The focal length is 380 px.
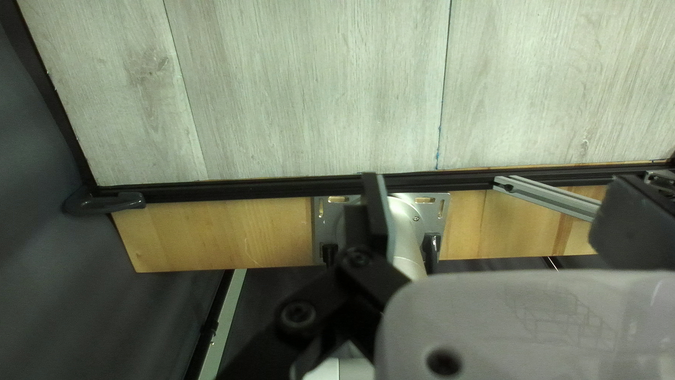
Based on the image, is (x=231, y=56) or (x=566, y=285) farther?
(x=231, y=56)

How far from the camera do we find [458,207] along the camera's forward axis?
20.99 inches

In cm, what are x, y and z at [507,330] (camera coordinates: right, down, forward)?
(3.2, 2.6, 7.0)

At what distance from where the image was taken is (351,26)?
0.418m

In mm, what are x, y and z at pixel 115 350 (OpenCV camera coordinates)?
(-305, 223, 527)

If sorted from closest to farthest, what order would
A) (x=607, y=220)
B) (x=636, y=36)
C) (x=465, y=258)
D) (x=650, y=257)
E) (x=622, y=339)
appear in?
1. (x=622, y=339)
2. (x=650, y=257)
3. (x=607, y=220)
4. (x=636, y=36)
5. (x=465, y=258)

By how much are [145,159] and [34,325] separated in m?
0.225

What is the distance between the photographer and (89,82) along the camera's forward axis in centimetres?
45.2

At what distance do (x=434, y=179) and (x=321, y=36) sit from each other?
229 mm

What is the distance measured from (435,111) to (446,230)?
18.4cm

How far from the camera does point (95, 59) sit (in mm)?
440

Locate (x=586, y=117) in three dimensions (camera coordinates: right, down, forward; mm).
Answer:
(309, -89, 466)

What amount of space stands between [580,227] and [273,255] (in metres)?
0.452

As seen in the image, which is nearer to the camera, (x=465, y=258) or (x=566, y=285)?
(x=566, y=285)

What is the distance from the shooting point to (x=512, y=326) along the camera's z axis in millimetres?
71

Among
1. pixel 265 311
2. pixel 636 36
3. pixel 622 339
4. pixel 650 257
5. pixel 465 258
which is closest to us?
pixel 622 339

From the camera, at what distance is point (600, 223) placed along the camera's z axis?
0.146 metres

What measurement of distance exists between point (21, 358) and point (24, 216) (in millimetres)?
157

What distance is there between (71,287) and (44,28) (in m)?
0.311

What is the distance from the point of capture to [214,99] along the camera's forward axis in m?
0.461

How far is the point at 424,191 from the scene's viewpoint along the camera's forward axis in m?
0.512

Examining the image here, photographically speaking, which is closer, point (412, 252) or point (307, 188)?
point (412, 252)

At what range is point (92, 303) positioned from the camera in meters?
0.509
